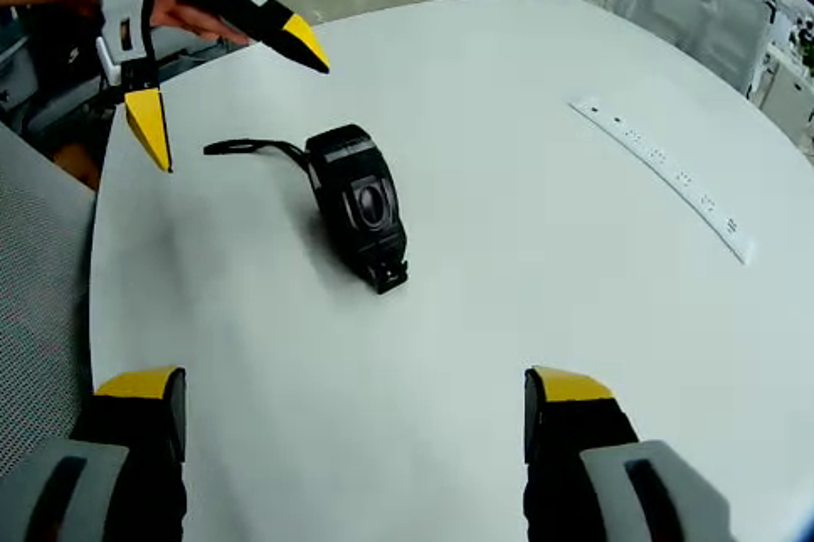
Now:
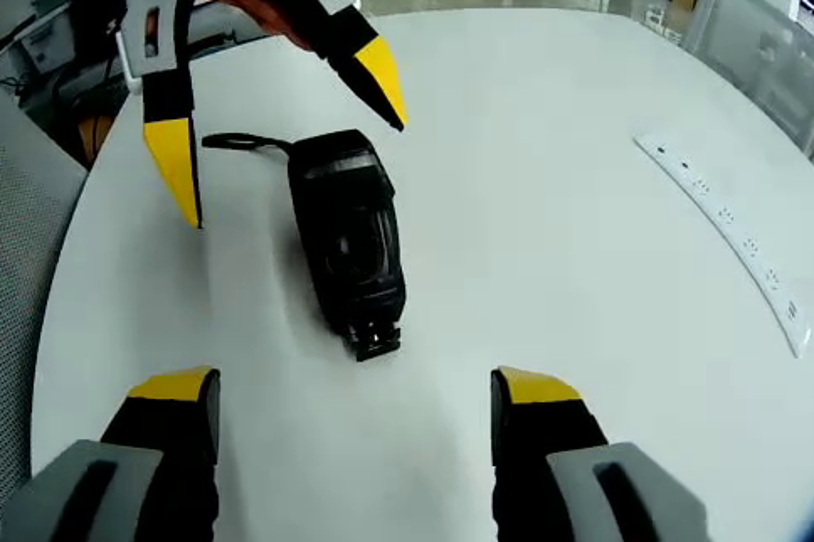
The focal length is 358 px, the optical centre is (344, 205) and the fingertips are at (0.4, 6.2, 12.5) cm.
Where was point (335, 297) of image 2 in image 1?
[356, 246]
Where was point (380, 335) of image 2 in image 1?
[392, 270]
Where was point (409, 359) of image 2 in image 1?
[415, 297]
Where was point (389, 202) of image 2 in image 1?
[387, 172]
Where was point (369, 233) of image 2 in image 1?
[377, 194]
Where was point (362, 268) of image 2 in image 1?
[373, 221]
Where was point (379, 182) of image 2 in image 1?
[378, 158]
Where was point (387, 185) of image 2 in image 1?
[383, 161]
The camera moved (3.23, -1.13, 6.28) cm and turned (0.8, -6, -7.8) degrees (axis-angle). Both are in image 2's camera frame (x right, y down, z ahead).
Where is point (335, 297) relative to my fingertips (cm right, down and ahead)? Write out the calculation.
Match in image 1: (356, 246)
Lens distortion: small
With the camera's turn undone = (356, 246) rotated by (-0.8, 6, 7.8) degrees = (388, 255)
Disparity in x = 388 − 335 = 53 px
Pixels from centre = 388 − 344 = 44 px
Depth = (focal length × move right − pixels from centre × move ahead) / disparity = (358 × 3.23 − 44 × 6.28) / 53 = (1156.34 − 276.32) / 53 = 880.02 / 53 = 16.6 cm
Right of the camera = (x − centre x) × depth / focal length = (335 − 344) × 16.6 / 358 = -0.4 cm
Down from the camera = (y − centre y) × depth / focal length = (297 − 205) × 16.6 / 358 = 4.3 cm
From the fingertips = (right, down, depth) − fingertips = (-0.4, 4.3, 16.6) − (0.4, 6.2, 12.5) = (-0.8, -1.9, 4.1) cm
Between the fingers? no
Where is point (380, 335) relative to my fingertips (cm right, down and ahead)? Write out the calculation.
Match in image 1: (392, 270)
Lens distortion: too large to triangulate
Depth by eye ≈ 17.1 cm
Right of the camera ≈ 1.8 cm
Down from the camera ≈ 6.5 cm
From the fingertips = (right, down, depth) − fingertips = (1.8, 6.5, 17.1) − (0.4, 6.2, 12.5) = (1.4, 0.3, 4.6) cm
Between the fingers? no
